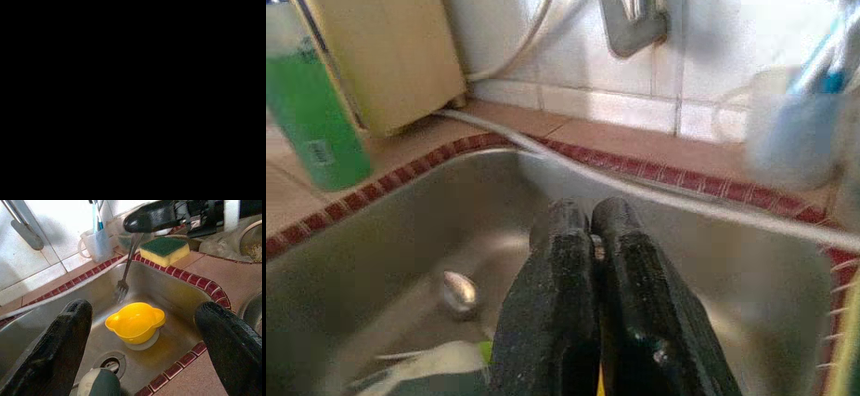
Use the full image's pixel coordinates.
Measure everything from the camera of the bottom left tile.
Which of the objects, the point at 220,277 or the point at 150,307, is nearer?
the point at 220,277

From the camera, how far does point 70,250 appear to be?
17.70 inches

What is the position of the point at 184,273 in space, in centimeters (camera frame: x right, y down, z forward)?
(9.5, -4.4, 30.0)

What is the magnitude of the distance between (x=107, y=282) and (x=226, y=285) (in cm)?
28.4

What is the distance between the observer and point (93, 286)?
42.4 cm

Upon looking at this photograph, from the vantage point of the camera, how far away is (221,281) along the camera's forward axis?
0.822 feet

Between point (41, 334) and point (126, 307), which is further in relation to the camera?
point (126, 307)

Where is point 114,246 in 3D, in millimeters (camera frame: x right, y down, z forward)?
(-45, -135, 441)

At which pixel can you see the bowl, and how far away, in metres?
(135, 322), 0.416 metres

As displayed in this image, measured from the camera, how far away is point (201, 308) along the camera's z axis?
96 millimetres

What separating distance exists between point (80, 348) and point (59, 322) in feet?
0.065

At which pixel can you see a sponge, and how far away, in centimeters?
(164, 249), 34.3 centimeters

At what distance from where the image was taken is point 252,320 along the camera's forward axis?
0.539ft

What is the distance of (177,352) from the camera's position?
0.350 m

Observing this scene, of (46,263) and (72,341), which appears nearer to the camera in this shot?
(72,341)

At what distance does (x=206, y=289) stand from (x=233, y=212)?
13.2 centimetres

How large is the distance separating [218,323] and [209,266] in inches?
9.48

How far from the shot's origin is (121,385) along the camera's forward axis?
0.341 metres

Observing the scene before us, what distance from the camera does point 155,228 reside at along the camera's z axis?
0.194 metres
